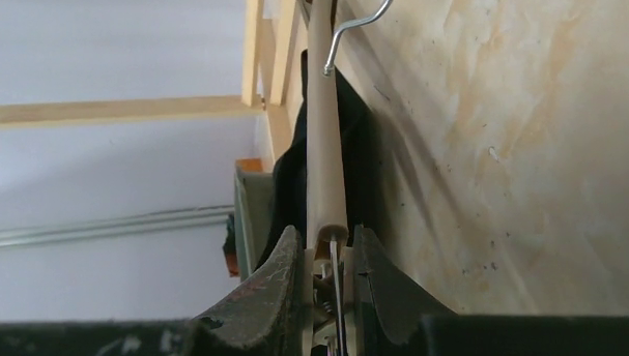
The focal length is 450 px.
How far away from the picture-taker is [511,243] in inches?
5.57

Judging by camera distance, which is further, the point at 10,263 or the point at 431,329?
the point at 10,263

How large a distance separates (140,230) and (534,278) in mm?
990

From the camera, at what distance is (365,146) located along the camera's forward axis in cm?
27.1

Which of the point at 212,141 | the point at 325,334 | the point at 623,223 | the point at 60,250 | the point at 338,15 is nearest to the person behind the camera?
the point at 623,223

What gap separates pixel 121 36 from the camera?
2.065 ft

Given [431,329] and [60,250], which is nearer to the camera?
[431,329]

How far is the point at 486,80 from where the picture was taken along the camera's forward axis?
147 millimetres

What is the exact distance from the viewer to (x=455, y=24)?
6.38 inches

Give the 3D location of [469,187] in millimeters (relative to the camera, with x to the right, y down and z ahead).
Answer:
(58, 4, 163)

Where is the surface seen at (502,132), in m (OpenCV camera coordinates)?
(0.061, -0.015, 0.141)

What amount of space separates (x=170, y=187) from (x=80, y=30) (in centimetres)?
40.0

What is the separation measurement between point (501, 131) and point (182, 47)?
1.971 feet

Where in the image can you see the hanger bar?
(325, 128)

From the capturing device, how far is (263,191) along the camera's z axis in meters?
0.53

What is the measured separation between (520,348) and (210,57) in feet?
2.30

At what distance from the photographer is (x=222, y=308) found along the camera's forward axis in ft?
0.27

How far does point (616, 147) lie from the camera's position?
0.326ft
